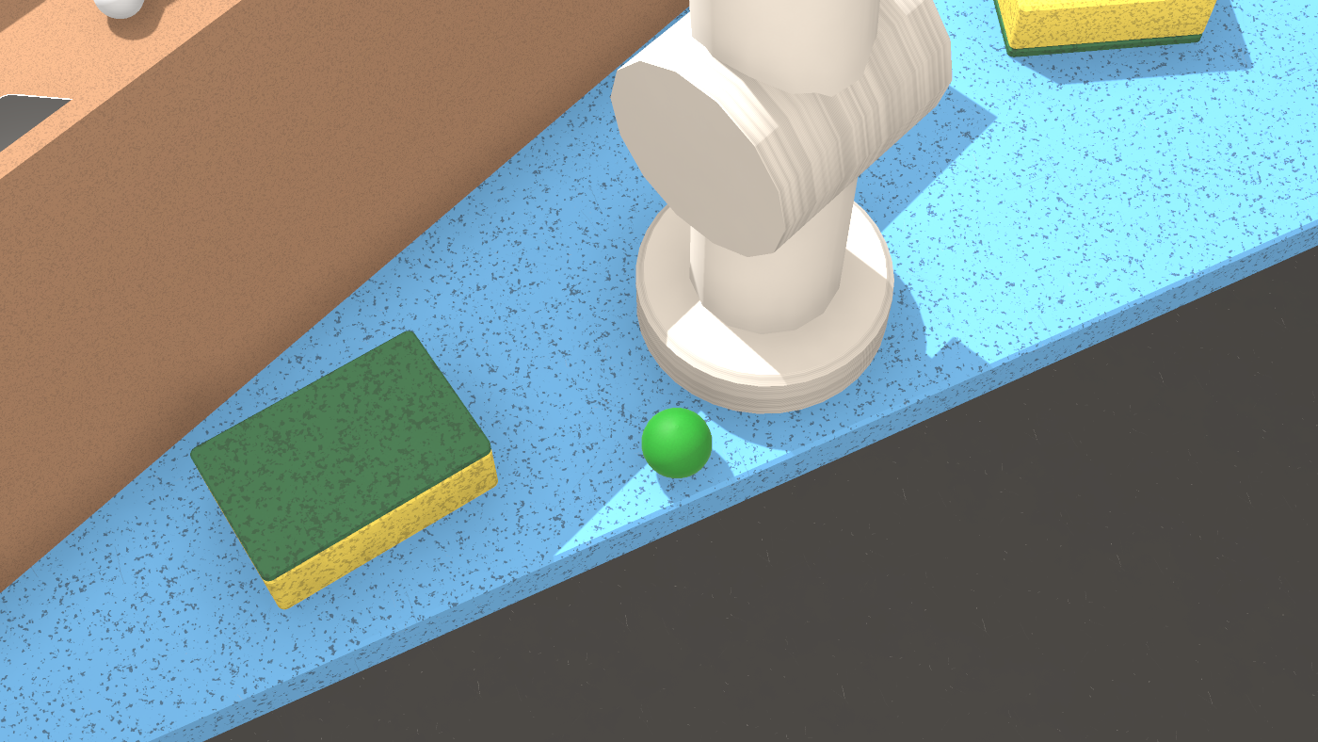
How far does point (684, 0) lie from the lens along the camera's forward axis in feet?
2.977

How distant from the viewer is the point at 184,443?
784 millimetres

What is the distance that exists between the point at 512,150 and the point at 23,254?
0.977 feet

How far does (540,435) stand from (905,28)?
0.871 ft

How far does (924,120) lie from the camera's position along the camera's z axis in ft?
2.874

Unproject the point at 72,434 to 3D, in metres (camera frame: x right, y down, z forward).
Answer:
(-0.255, 0.028, 0.717)

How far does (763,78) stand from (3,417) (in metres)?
0.338

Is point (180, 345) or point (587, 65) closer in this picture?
point (180, 345)

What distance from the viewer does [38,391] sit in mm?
680

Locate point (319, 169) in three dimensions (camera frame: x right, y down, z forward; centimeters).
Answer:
(-15.2, -9.0, 73.8)

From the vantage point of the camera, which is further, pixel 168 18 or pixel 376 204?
pixel 168 18

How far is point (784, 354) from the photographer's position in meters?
0.766

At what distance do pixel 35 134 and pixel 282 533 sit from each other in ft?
0.675

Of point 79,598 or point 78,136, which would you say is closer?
point 78,136

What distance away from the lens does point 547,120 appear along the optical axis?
0.871 meters

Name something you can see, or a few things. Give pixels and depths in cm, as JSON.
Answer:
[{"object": "ball", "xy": [677, 443], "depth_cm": 74.8}]

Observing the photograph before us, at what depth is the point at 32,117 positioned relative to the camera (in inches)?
34.11

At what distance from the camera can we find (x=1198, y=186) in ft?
2.801
